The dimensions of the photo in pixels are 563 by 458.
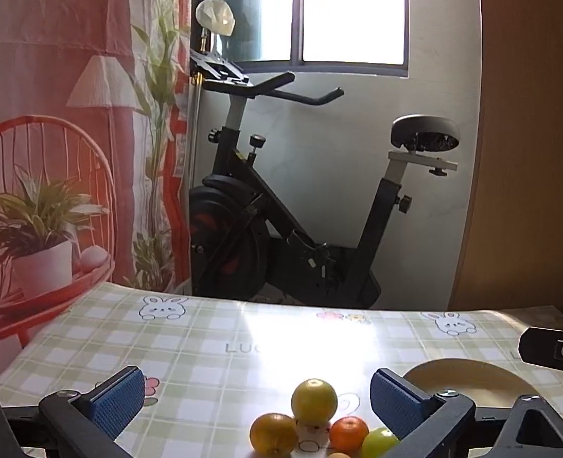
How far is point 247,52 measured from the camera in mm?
1618

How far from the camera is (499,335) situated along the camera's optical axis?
1.688 ft

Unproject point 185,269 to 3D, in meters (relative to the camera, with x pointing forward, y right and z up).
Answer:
(1.304, -0.334, -0.136)

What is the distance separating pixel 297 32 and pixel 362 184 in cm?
70.9

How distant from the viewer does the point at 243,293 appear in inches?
54.16

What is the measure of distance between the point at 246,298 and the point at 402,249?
60.7 cm

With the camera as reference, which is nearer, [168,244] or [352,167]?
[168,244]

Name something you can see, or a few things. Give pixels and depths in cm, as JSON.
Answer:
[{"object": "table", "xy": [181, 345], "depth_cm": 45.9}]

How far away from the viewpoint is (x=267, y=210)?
1.271m

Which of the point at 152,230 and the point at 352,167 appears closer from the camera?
the point at 152,230

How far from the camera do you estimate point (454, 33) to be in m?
1.120

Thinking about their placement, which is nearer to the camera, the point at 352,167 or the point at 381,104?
the point at 381,104

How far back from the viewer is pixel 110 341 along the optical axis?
0.450 m

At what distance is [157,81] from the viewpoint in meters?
0.948

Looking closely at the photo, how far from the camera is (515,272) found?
0.662 meters

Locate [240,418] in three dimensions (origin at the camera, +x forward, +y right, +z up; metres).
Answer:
(0.342, -0.039, -0.183)

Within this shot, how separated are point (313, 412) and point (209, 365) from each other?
15.2cm

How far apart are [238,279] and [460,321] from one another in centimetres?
91.6
